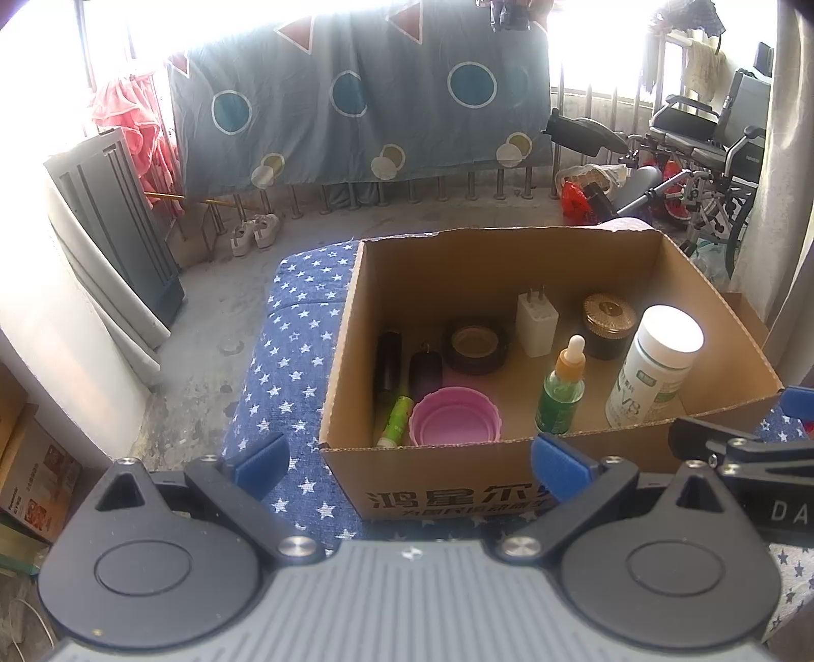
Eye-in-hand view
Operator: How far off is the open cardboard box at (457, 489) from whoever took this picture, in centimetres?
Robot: Maybe 23 centimetres.
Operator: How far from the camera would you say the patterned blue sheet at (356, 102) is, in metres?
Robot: I'd say 1.49 metres.
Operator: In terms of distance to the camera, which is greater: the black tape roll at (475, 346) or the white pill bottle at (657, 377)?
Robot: the black tape roll
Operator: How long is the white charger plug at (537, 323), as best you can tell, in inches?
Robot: That's around 3 inches.
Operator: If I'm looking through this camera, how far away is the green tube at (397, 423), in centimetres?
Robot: Looks like 34 centimetres.
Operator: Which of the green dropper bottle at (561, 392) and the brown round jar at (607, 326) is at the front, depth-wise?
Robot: The green dropper bottle is closest.
